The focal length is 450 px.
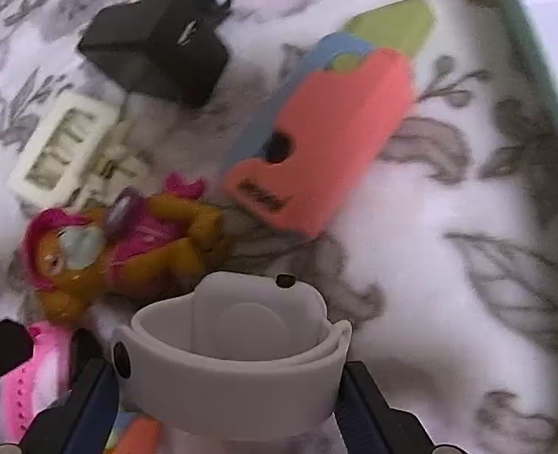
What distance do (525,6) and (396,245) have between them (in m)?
0.09

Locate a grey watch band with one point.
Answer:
[232,356]

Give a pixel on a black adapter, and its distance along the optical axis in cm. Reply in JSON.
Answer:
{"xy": [158, 48], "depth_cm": 14.8}

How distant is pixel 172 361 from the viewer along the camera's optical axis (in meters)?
0.09

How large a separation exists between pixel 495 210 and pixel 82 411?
0.12 m

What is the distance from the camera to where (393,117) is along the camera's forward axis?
0.444 feet

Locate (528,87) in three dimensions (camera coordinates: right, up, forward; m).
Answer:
(0.087, 0.048, 0.134)

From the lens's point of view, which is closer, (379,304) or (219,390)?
(219,390)

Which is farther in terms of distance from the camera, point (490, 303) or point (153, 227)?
point (153, 227)

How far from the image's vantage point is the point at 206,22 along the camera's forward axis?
6.43 inches

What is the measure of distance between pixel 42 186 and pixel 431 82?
0.486 ft

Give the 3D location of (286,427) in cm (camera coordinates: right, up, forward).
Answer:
(0.3, -4.6, 9.7)

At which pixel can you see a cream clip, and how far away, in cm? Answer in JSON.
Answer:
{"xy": [67, 150], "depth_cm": 15.8}

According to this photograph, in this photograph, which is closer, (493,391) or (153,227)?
(493,391)

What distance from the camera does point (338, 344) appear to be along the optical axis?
0.358 ft

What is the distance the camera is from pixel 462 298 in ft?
0.41

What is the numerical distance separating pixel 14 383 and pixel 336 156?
157mm

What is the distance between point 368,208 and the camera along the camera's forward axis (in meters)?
0.14

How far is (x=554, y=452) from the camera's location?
99 millimetres

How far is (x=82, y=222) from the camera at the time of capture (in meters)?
0.15
